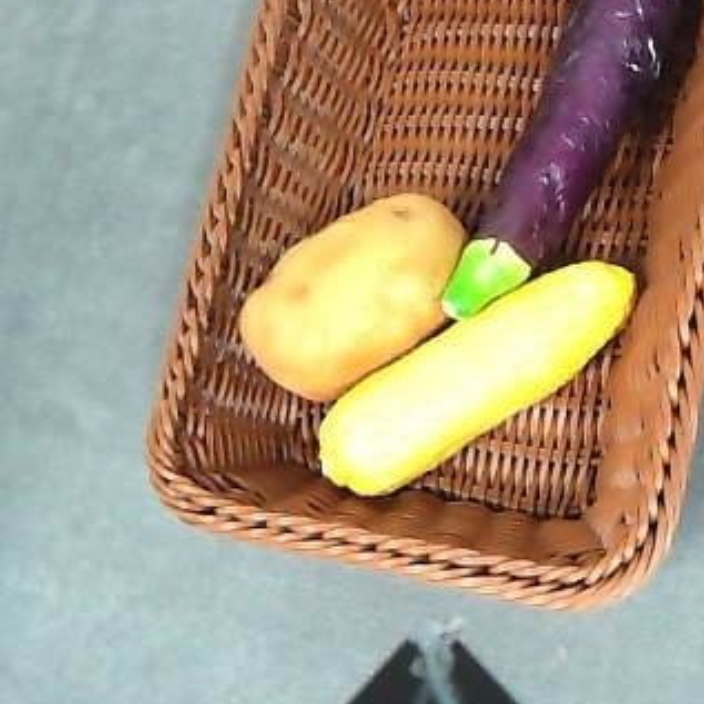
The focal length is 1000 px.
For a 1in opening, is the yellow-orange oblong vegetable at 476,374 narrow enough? No
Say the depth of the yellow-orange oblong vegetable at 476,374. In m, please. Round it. Roughly 0.36m from the viewpoint.
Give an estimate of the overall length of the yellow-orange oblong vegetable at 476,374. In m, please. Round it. I make the yellow-orange oblong vegetable at 476,374 about 0.13m.
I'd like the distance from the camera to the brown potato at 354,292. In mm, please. That's 351mm.
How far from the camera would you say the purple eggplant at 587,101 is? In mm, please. 362mm from the camera.
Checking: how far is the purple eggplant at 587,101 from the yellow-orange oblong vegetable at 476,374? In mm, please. About 107mm.
